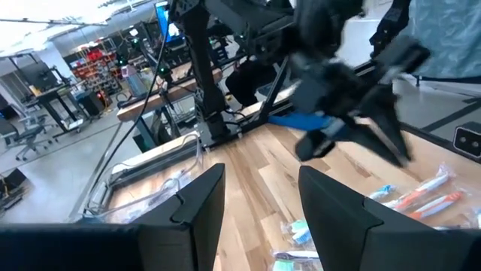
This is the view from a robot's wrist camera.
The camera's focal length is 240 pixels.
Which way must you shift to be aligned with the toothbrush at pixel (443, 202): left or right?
Going by the photo, right.
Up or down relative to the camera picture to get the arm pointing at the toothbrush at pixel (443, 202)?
The answer is down.
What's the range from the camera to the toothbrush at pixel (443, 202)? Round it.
Roughly 35cm from the viewpoint.
